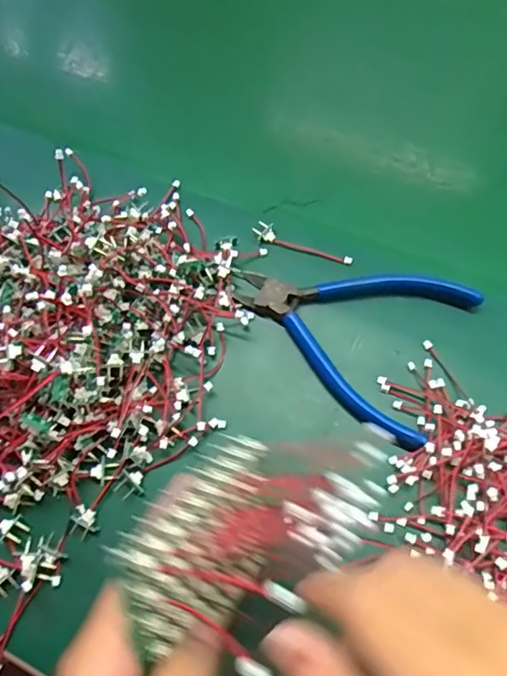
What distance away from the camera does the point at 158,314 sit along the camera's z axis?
32.9 centimetres

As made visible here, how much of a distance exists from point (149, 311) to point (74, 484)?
108 mm

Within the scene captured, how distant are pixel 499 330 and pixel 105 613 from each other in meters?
0.627

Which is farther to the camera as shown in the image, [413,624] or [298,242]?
[298,242]

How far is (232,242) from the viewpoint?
1.154ft

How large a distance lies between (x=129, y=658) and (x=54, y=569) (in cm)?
10.6

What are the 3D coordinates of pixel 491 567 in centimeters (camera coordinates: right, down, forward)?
(11.7, 11.3, 26.7)

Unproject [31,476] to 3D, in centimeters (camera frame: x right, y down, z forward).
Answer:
(-12.1, 7.5, 29.5)

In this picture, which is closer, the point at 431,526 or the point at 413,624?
the point at 413,624

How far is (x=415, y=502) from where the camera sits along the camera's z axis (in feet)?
0.947

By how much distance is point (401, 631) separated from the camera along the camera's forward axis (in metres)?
0.174

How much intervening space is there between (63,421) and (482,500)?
22.8 centimetres

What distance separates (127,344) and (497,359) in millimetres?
552

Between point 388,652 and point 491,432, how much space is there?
0.500 feet

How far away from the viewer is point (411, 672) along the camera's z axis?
167mm

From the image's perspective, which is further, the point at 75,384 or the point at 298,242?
the point at 298,242

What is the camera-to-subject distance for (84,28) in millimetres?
1135

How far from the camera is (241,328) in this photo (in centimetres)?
34.7

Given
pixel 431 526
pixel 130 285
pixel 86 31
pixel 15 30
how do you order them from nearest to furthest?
1. pixel 431 526
2. pixel 130 285
3. pixel 15 30
4. pixel 86 31

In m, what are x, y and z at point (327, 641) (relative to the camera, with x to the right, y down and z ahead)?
(0.025, 0.103, 0.184)

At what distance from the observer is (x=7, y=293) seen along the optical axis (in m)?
0.313

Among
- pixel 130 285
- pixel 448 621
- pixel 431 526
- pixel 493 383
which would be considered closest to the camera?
pixel 448 621

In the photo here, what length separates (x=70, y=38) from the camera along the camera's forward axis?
1.104 meters
